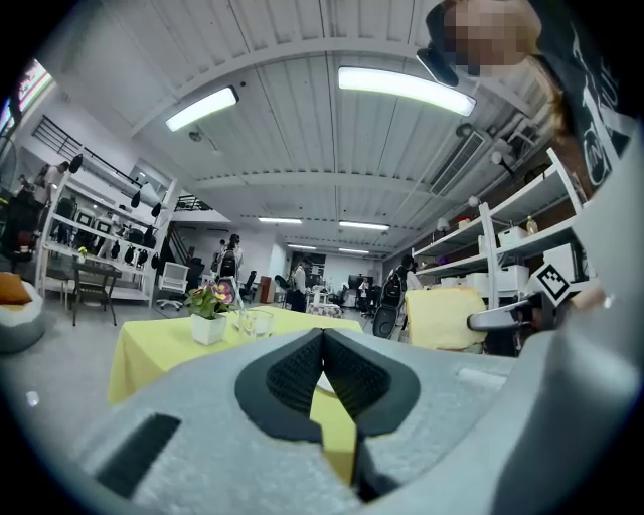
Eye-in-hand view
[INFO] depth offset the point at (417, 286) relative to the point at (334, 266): -3.59m
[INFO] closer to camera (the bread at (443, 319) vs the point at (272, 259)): the bread at (443, 319)
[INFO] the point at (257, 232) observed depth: 5.31m
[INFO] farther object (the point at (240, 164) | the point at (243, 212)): the point at (243, 212)
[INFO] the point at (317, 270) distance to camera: 5.47m
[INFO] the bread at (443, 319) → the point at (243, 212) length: 5.46m
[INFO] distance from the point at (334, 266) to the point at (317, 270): 0.64m
